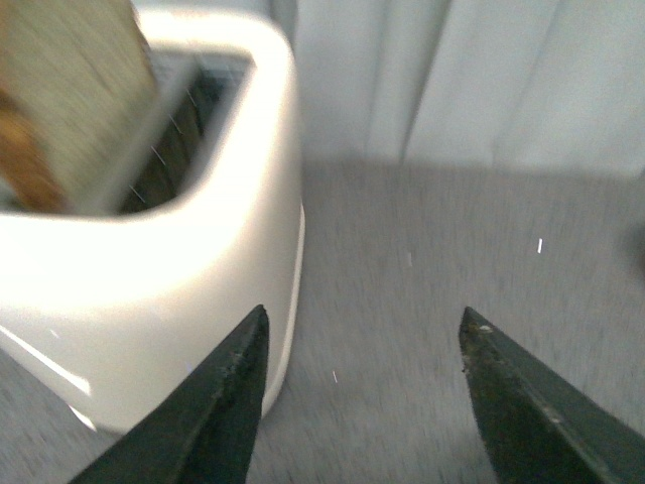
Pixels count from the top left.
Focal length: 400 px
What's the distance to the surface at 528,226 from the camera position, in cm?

Approx. 41.2 cm

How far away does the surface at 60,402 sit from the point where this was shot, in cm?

Approx. 26.1 cm

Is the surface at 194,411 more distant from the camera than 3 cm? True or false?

True

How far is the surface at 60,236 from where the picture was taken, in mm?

Approx. 136 mm

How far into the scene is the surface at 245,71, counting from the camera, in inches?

Approx. 9.6 in

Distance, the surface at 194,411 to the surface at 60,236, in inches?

Approx. 4.0 in

